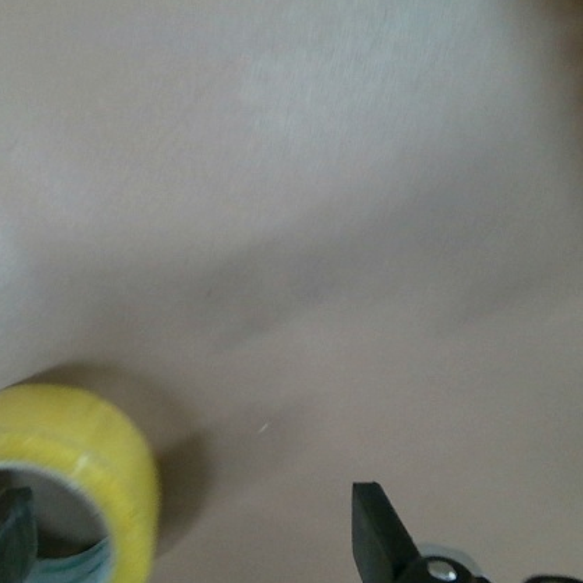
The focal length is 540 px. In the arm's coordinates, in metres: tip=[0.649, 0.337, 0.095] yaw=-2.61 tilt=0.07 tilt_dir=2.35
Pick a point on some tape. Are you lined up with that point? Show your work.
Tape: pixel (122, 497)
Going straight down, the gripper lands at: (203, 387)
Gap right in the image ≈ -0.031 m
Gap up in the image ≈ -0.027 m
Image right, in the arm's axes = (cos(yaw), sin(yaw)) = (cos(-2.61), sin(-2.61)) = (-0.862, -0.507)
Image up, in the arm's axes = (-sin(yaw), cos(yaw)) = (0.507, -0.862)
Move = gap right × image right + gap up × image up = -0.031 × (-0.862, -0.507) + (-0.027) × (0.507, -0.862) = (0.013, 0.039) m
Goal = tip + move = (0.649, 0.337) + (0.013, 0.039) = (0.662, 0.376) m
Distance to move = √(0.013² + 0.039²) = 0.041 m
Lined up (within 0.02 m)? 0.041 ≥ 0.02, so no
